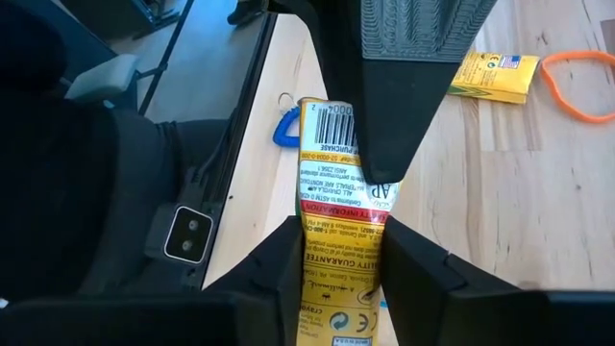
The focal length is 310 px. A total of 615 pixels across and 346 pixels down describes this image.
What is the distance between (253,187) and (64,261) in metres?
0.381

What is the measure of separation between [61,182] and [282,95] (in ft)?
1.250

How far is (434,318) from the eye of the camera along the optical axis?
0.207 feet

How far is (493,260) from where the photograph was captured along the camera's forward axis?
207mm

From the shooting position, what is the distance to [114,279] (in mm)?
528

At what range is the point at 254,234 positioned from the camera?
284 mm

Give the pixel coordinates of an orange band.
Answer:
(581,82)

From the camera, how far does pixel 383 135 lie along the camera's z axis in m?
0.087

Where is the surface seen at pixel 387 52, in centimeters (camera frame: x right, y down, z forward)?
(1.8, -3.0, 7.7)

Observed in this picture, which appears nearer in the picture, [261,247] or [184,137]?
[261,247]

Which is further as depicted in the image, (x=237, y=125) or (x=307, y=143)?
(x=237, y=125)

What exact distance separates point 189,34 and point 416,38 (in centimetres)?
231.9

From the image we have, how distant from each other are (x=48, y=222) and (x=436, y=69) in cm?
56.7

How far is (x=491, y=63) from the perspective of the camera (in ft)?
0.817

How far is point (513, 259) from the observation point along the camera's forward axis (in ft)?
0.666

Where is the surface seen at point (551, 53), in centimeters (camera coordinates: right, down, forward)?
(19.2, -9.7, 25.0)

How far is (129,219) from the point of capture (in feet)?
1.741

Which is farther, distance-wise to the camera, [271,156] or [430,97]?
[271,156]
